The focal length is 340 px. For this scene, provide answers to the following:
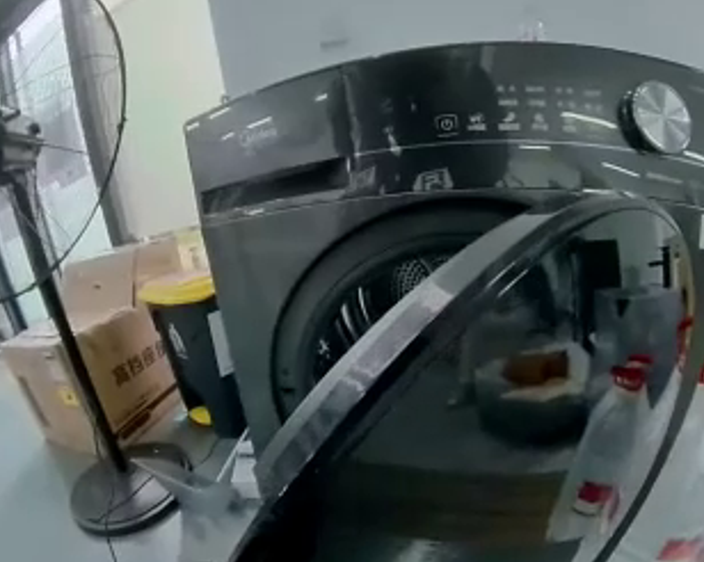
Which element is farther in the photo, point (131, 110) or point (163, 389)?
point (131, 110)

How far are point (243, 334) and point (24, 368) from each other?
1.194 meters

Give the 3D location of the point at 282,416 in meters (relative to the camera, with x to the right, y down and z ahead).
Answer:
(-0.100, 0.201, 0.483)

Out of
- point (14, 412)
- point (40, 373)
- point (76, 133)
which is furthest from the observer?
point (76, 133)

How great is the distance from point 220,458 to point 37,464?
0.851 meters

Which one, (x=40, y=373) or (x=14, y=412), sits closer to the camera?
(x=40, y=373)

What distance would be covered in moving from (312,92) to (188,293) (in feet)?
2.544

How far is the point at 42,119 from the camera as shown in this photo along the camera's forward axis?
65.93 inches

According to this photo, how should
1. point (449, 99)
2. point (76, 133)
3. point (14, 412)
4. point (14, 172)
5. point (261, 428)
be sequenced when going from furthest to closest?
point (76, 133) → point (14, 412) → point (14, 172) → point (261, 428) → point (449, 99)

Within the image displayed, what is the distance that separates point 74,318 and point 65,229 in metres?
1.155

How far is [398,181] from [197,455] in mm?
1100

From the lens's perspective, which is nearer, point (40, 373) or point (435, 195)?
point (435, 195)

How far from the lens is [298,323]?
43.7cm

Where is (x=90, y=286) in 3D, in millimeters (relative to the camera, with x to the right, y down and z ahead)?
(-1105, -42, 1243)

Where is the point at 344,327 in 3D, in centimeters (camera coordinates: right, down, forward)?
(-0.9, 5.7, 43.6)

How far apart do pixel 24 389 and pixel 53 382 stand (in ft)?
0.975

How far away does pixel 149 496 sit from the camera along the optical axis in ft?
2.443

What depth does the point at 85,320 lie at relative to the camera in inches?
41.46

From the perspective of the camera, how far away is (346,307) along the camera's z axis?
0.422 meters

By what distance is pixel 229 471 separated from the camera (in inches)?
33.64

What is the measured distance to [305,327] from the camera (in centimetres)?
43.6

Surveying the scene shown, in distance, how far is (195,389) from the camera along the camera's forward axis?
1126 millimetres

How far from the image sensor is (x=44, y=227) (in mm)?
1872
